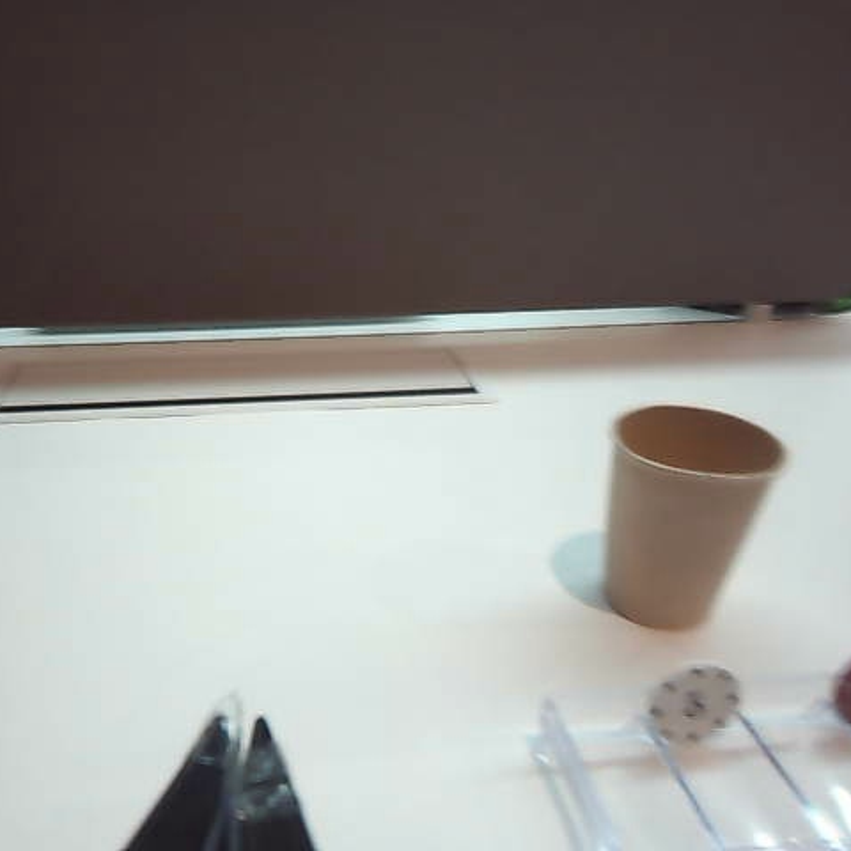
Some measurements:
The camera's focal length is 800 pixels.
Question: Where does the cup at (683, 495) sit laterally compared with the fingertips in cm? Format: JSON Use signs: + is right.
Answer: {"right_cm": 16.7}

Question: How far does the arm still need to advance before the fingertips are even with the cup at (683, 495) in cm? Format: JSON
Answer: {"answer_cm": 22.9}

